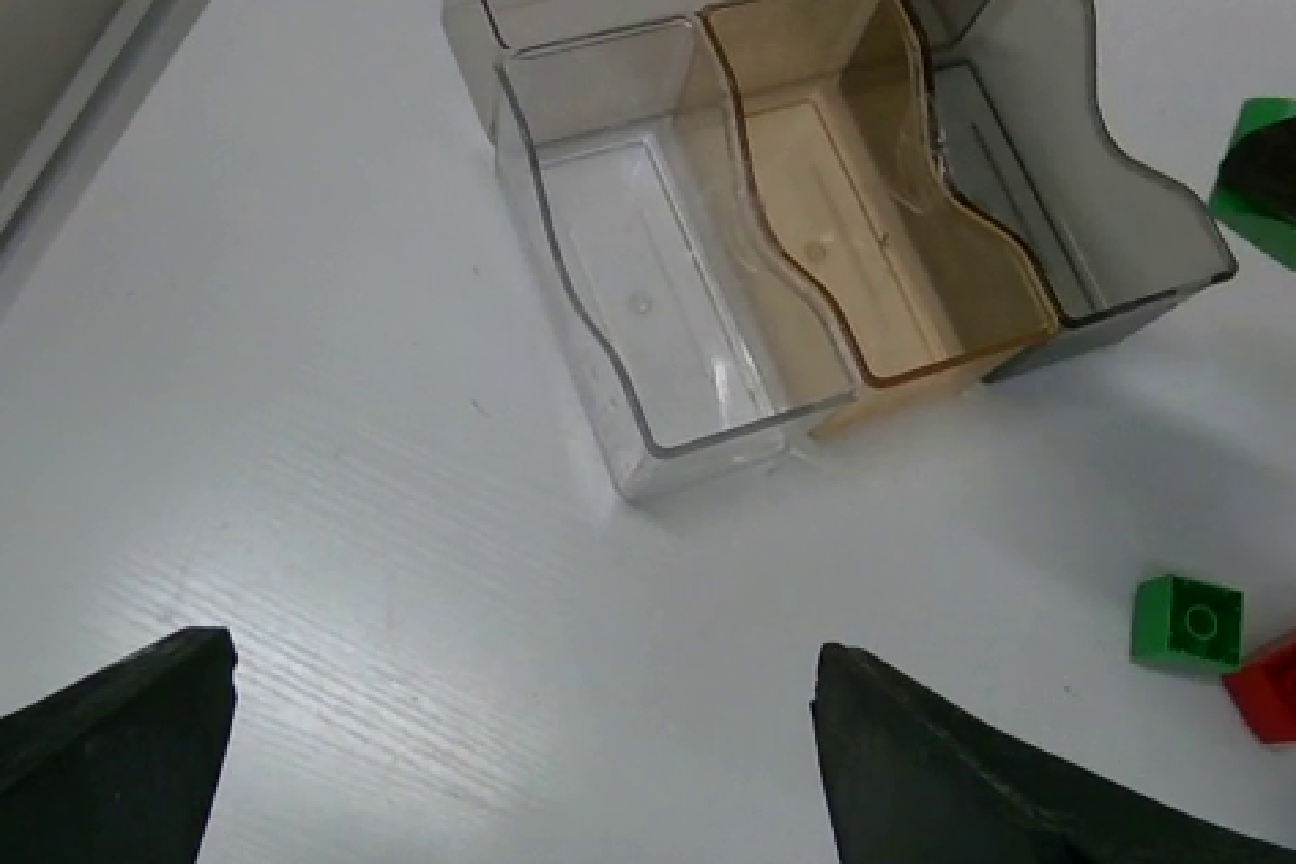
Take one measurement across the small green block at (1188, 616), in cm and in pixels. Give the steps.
Physical size ≈ 3.5 cm
Opposite edges: (1182, 667), (1194, 580)
Size in pixels = √((1194 - 1182)² + (667 - 580)²) = 88 px
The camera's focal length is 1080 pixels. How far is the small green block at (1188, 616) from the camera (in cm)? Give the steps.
Distance = focal length · physical size / size in pixels = 1080 · 3.5 / 88 = 43.0 cm
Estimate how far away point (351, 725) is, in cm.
37.7
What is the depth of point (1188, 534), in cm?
43.5
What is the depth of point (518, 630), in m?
0.392
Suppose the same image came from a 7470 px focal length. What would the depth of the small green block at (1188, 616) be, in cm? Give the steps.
Distance = focal length · physical size / size in pixels = 7470 · 3.5 / 88 = 297.1 cm
